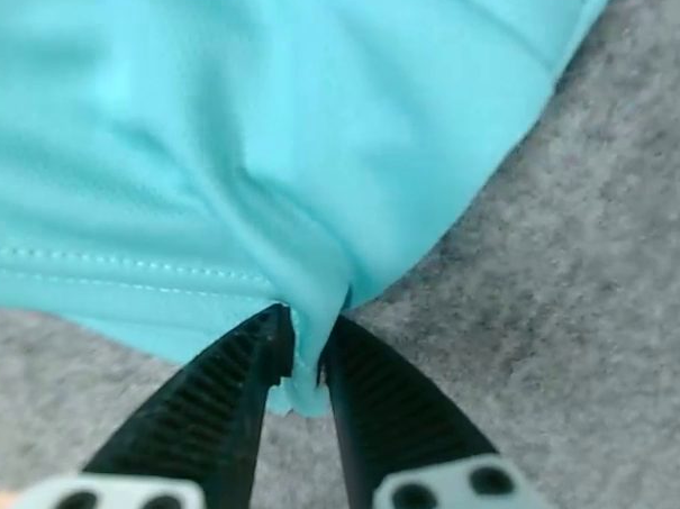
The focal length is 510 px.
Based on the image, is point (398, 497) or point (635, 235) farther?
point (635, 235)

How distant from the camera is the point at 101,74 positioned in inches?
3.99

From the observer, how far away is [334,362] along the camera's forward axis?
11.1cm

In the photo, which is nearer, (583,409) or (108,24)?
(108,24)

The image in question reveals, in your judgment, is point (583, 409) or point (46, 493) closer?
point (46, 493)

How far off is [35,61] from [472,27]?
8.4 cm

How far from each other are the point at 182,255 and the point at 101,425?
0.06m

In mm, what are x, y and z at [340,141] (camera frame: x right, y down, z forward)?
(0, -23, 104)

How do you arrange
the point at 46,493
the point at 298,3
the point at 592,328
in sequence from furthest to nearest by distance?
1. the point at 592,328
2. the point at 298,3
3. the point at 46,493

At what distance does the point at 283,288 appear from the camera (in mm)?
115

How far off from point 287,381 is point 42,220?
66 mm

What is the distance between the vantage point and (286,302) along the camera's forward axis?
0.12 m

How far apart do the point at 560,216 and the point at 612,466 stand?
78 mm

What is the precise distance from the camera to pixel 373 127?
0.10 m

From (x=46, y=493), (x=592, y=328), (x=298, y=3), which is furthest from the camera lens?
(x=592, y=328)

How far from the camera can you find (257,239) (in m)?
0.11

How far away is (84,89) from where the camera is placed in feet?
0.34

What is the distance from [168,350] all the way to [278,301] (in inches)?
1.14

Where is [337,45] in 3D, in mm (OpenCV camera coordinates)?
(0, -40, 98)

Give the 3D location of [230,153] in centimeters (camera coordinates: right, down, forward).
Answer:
(-2.3, -2.1, 10.6)

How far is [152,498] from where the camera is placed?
2.86 inches

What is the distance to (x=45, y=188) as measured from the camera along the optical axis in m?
0.11
